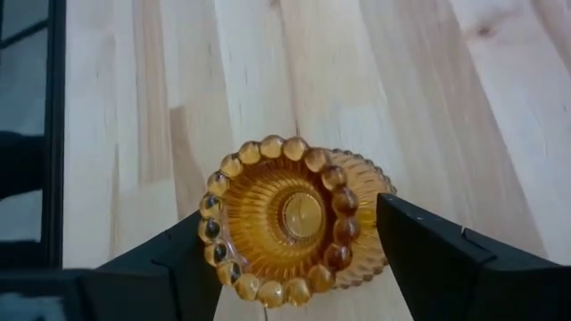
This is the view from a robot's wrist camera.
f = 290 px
how far r the fingers from the amber ribbed holder at [288, 234]
0.9 inches
